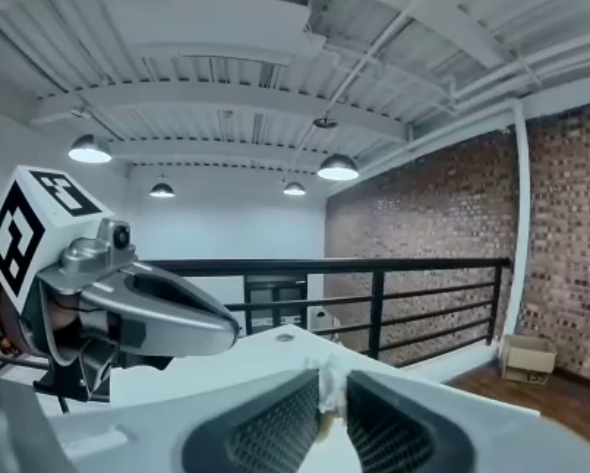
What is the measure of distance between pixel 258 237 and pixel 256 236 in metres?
0.050

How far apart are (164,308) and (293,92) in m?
2.960

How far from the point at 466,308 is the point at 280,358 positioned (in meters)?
1.606

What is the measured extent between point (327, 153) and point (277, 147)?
100.1 cm

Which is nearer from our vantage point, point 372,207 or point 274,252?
point 372,207

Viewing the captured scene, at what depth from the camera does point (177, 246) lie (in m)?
4.954

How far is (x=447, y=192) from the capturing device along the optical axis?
228.2 centimetres

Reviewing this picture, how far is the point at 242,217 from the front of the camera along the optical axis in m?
5.350

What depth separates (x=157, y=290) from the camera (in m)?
0.161

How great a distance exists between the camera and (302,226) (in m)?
5.732

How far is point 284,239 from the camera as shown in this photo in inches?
221.28

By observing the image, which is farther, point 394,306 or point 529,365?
point 394,306

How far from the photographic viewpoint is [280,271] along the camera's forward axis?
1022 millimetres

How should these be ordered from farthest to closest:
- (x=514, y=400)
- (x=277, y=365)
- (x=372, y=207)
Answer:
(x=372, y=207) > (x=514, y=400) > (x=277, y=365)

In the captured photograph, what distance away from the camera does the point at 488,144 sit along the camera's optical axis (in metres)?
1.720

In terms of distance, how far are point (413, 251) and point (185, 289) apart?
10.349ft

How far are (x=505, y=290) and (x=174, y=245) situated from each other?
230.61 inches

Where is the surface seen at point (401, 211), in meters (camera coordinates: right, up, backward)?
(1.602, 0.407, -3.111)

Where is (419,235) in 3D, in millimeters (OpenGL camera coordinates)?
(1677, 48, -2710)

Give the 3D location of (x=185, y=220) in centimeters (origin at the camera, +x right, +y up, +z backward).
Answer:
(-251.4, 39.4, -500.3)

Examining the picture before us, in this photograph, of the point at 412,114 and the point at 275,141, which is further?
the point at 275,141

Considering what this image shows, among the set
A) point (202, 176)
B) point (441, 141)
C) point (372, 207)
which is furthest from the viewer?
point (202, 176)

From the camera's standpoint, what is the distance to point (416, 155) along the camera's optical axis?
281.2cm
